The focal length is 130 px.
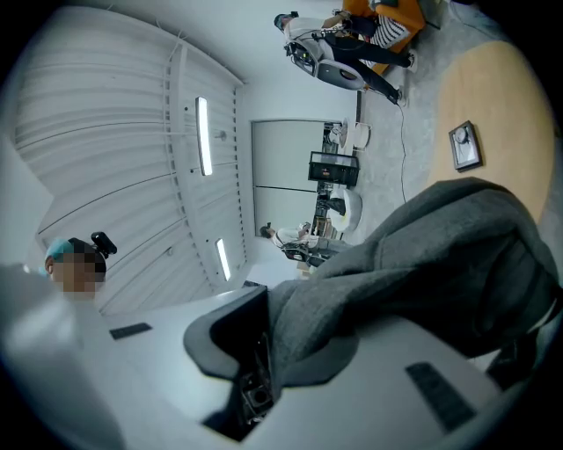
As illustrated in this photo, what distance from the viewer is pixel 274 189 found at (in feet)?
12.149

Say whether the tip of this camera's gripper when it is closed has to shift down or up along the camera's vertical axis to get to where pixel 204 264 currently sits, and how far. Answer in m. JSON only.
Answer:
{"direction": "down", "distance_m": 0.768}

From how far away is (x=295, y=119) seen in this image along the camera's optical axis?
260.1cm

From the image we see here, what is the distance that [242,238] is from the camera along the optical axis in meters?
4.292

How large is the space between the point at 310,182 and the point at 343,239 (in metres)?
1.710

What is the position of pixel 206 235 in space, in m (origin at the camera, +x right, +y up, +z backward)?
(-1.418, -0.211, -2.572)

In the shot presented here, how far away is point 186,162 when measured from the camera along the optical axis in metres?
1.612

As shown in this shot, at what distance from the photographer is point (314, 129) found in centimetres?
270.7

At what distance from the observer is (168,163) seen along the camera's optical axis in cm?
147.0

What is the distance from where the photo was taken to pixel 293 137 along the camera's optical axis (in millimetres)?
2917

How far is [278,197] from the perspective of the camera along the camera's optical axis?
3.794 metres

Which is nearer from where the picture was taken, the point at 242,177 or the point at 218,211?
the point at 218,211

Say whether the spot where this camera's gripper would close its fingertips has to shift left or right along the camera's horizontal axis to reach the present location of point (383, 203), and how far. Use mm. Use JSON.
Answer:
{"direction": "right", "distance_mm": 1421}

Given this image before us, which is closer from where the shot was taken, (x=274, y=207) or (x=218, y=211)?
(x=218, y=211)

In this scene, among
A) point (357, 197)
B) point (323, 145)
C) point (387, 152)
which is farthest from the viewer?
point (323, 145)

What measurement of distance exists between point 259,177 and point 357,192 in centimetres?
252.8

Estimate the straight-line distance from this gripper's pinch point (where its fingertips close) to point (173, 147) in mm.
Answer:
2248

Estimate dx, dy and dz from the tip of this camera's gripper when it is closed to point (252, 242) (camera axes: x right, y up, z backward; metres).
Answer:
(-0.793, -0.556, -4.504)

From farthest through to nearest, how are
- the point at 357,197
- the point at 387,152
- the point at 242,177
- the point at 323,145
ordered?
the point at 242,177 → the point at 323,145 → the point at 357,197 → the point at 387,152

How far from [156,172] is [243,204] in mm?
2619

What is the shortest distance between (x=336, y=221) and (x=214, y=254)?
2.825 m

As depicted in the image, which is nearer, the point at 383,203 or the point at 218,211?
the point at 383,203

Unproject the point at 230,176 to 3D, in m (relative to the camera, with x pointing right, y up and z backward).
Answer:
(-1.092, 1.221, -3.114)

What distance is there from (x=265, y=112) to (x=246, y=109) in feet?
1.609

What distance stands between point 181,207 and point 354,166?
3.307 meters

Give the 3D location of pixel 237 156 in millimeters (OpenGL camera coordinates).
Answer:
(-992, 1827, -3203)

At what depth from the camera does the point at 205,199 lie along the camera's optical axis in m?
2.398
